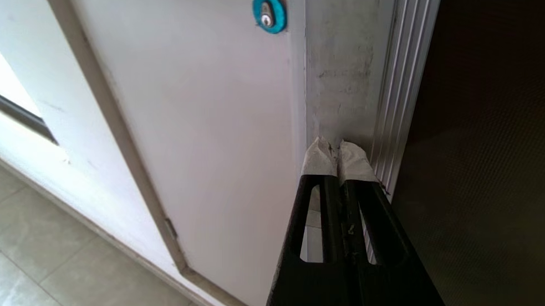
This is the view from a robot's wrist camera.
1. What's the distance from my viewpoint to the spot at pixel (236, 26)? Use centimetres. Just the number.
48.2
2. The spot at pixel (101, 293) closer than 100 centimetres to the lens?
No
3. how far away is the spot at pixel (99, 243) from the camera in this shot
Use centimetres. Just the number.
167.7
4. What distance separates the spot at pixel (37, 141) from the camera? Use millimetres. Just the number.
1424
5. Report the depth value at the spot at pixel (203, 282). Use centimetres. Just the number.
128.8
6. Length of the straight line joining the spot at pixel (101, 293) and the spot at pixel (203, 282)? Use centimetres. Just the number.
50.1
